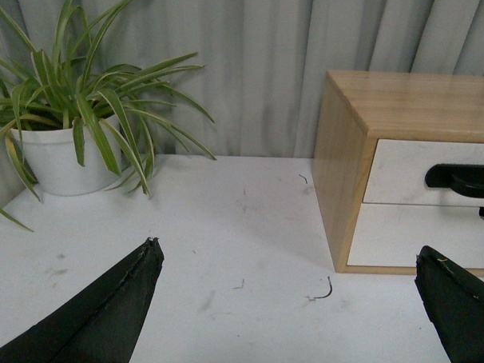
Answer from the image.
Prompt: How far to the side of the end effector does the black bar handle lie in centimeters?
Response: right 21.8 cm

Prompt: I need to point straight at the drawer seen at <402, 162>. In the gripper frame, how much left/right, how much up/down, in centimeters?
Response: right 14.7 cm; down 8.7 cm

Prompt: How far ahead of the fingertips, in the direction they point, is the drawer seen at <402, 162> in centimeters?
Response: 22.1 cm

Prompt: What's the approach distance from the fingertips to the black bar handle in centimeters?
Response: 20.2 cm

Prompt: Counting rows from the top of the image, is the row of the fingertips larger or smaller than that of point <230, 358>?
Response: smaller

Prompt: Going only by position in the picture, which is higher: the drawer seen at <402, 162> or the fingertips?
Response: the drawer seen at <402, 162>

